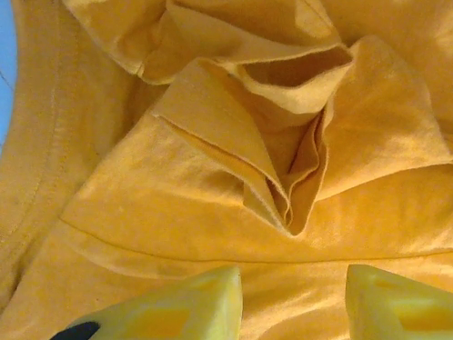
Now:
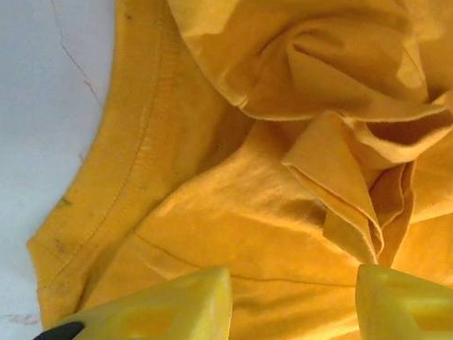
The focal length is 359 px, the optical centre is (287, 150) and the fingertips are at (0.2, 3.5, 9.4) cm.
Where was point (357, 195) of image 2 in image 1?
[244, 147]
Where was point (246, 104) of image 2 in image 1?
[144, 70]
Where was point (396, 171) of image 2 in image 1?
[311, 126]
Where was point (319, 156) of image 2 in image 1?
[191, 105]
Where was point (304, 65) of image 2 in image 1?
[184, 19]
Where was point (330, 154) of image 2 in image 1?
[204, 102]
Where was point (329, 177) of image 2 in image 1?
[204, 125]
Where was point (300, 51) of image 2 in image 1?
[180, 5]
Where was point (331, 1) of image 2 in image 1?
out of view
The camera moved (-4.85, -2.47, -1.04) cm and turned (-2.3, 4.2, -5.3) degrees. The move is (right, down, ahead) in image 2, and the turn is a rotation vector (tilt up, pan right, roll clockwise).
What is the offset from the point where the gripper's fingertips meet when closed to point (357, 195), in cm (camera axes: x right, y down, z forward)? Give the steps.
Same point in image 1: (244, 147)
Lens distortion: small
With the camera's turn undone = (244, 147) rotated by (2.3, -4.2, 5.3) degrees = (218, 127)
Disparity in x = 218 − 357 = -139 px
Pixels from centre = 218 − 287 = -69 px
Depth = (focal length × move right − pixels from centre × move ahead) ÷ disparity = (359 × (-4.85) − (-69) × (-1.04)) ÷ (-139) = (-1741.15 − 71.76) ÷ (-139) = -1812.91 ÷ (-139) = 13.0 cm
Right of the camera = (x − centre x) × depth ÷ focal length = (357 − 287) × 13.0 ÷ 359 = 2.5 cm
Down from the camera = (y − centre y) × depth ÷ focal length = (195 − 150) × 13.0 ÷ 359 = 1.6 cm
From the fingertips = (right, down, depth) − fingertips = (2.5, 1.6, 13.0) − (0.2, 3.5, 9.4) = (2.3, -1.9, 3.6) cm
Between the fingers? no
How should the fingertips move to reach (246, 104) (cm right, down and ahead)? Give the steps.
Same point in image 1: (144, 70)
Lens distortion: small
With the camera's turn undone = (144, 70) rotated by (2.3, -4.2, 5.3) degrees = (120, 37)
Disparity in x = 120 − 246 = -126 px
Pixels from centre = 120 − 287 = -167 px
Depth = (focal length × move right − pixels from centre × move ahead) ÷ disparity = (359 × (-4.85) − (-167) × (-1.04)) ÷ (-126) = (-1741.15 − 173.68) ÷ (-126) = -1914.83 ÷ (-126) = 15.2 cm
Right of the camera = (x − centre x) × depth ÷ focal length = (246 − 287) × 15.2 ÷ 359 = -1.7 cm
Down from the camera = (y − centre y) × depth ÷ focal length = (104 − 150) × 15.2 ÷ 359 = -1.9 cm
From the fingertips = (right, down, depth) − fingertips = (-1.7, -1.9, 15.2) − (0.2, 3.5, 9.4) = (-1.9, -5.4, 5.8) cm
Between the fingers? no
